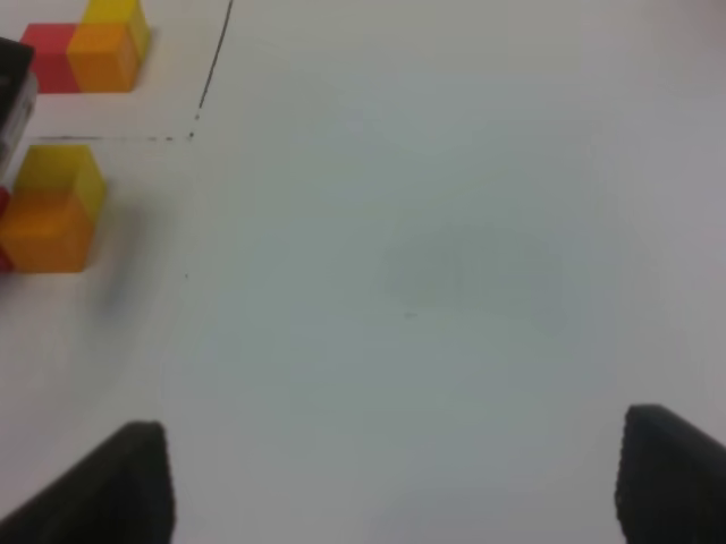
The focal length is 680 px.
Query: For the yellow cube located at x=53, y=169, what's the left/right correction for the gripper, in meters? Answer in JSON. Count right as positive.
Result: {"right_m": -0.207}
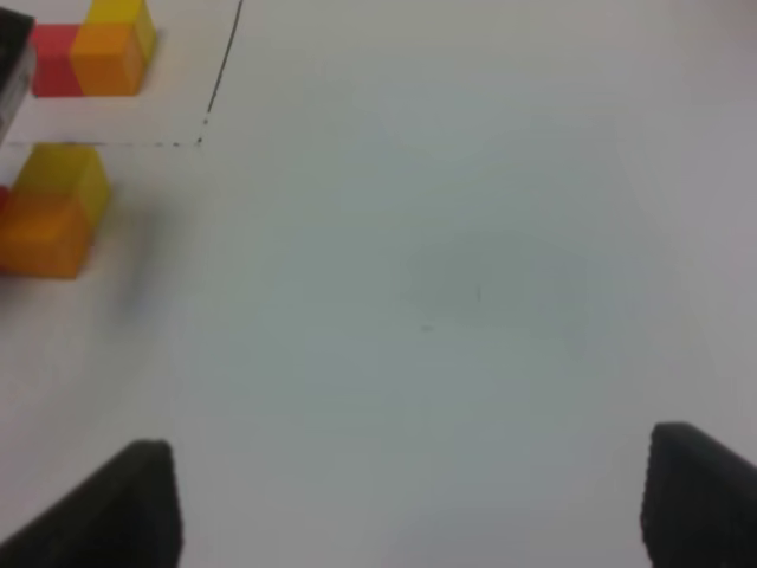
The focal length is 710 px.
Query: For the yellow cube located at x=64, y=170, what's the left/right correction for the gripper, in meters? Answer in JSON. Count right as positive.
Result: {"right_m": -0.203}
